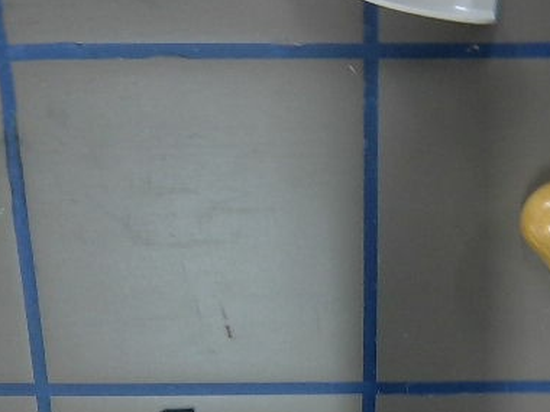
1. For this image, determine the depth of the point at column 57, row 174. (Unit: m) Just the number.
0.478
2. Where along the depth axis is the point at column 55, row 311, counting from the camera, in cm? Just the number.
49.6
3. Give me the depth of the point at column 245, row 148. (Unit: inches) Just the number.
18.3
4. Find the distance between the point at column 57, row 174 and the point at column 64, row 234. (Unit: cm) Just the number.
4.2
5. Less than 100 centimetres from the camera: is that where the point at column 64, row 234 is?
yes
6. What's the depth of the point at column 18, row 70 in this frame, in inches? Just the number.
18.4
